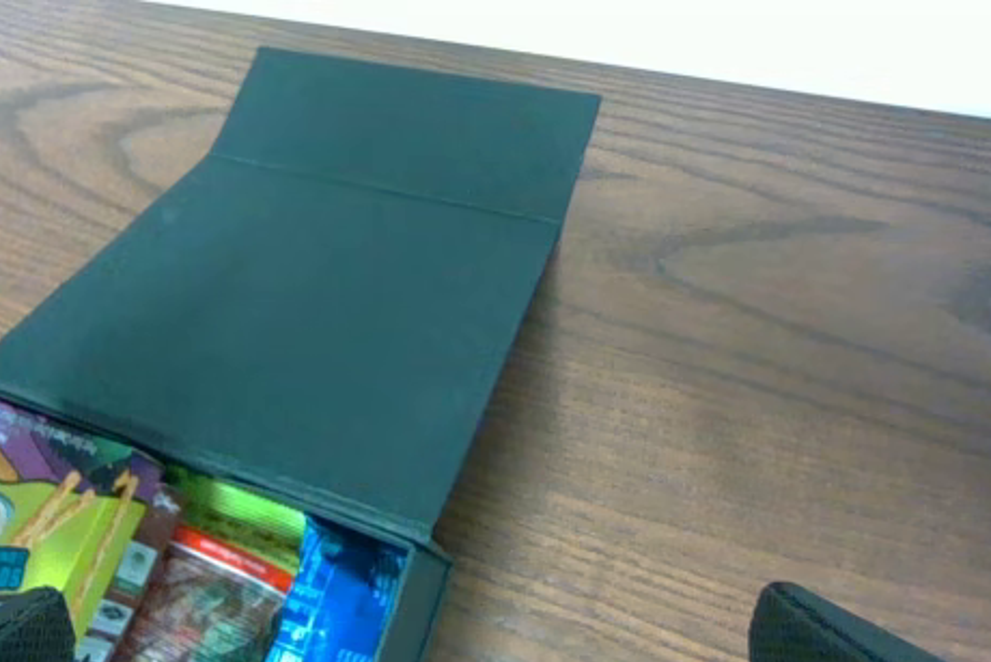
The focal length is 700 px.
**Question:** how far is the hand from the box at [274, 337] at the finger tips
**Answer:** I estimate 209mm.

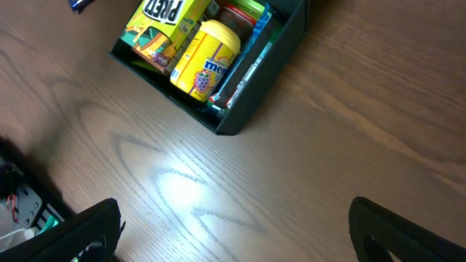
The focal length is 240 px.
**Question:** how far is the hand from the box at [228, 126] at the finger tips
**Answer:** I estimate 203mm.

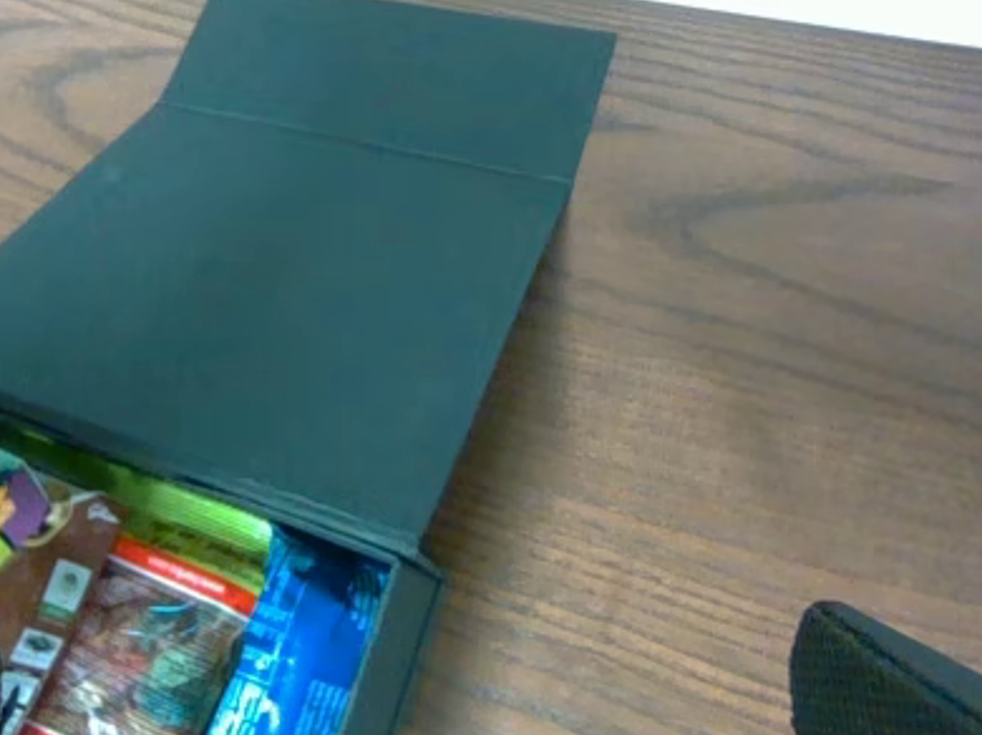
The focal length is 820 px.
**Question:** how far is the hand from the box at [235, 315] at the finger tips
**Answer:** I estimate 209mm.

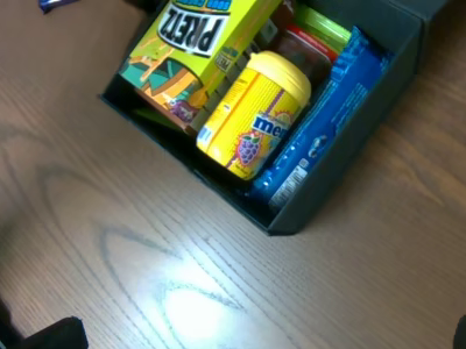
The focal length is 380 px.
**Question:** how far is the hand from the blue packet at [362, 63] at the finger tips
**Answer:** I estimate 266mm.

